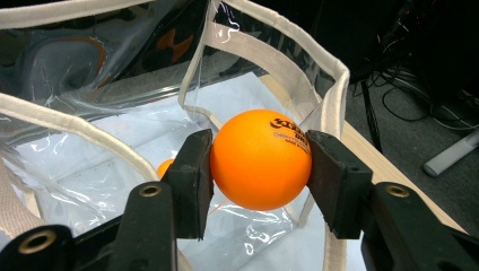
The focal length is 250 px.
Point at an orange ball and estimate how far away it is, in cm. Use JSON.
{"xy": [260, 155], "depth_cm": 8.1}
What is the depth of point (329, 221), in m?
0.08
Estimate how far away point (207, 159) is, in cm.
8.6
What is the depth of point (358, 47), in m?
1.37
